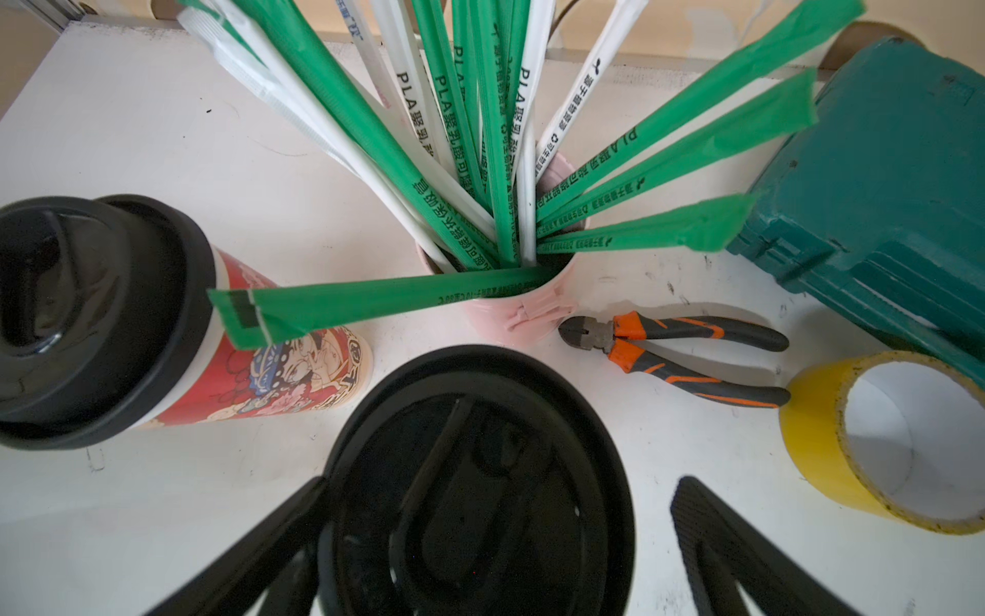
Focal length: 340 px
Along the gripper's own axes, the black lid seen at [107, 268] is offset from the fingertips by 13.4 centimetres left, 4.5 centimetres up and 4.5 centimetres forward.
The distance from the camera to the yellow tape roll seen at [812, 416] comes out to 21.7 centimetres.
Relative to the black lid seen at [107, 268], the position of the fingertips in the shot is lower.
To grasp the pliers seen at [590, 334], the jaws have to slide right.
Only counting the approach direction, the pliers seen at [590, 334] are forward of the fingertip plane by 16.2 centimetres.
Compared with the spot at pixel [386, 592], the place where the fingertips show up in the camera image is higher.
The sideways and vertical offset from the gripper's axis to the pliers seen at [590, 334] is 6.7 centimetres right and 5.0 centimetres down.
